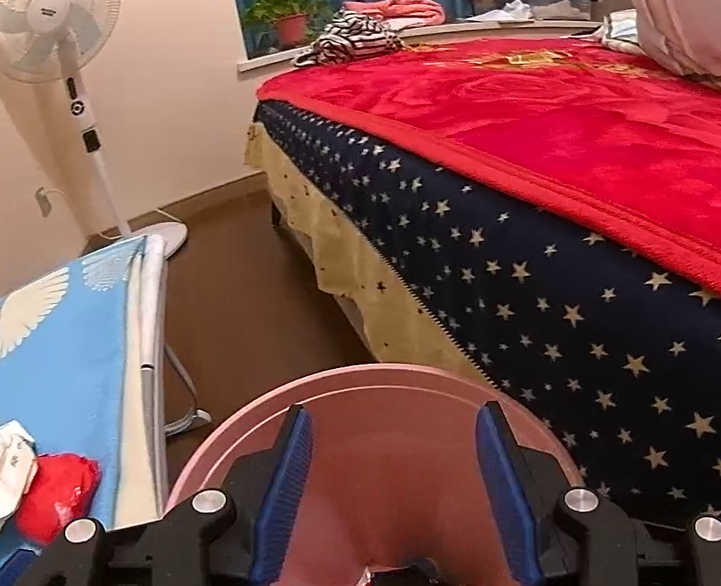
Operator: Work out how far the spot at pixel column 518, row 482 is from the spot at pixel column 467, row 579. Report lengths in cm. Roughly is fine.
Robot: 40 centimeters.
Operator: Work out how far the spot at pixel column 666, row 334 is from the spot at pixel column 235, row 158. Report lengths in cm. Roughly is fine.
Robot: 166 centimeters.
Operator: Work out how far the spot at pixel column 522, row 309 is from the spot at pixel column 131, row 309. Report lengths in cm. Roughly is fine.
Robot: 38 centimeters.
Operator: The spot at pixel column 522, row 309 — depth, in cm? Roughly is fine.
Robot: 24 centimeters.
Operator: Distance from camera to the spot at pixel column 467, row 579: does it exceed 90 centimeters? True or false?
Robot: False.
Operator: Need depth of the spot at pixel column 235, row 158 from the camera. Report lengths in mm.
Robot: 1606 millimeters.
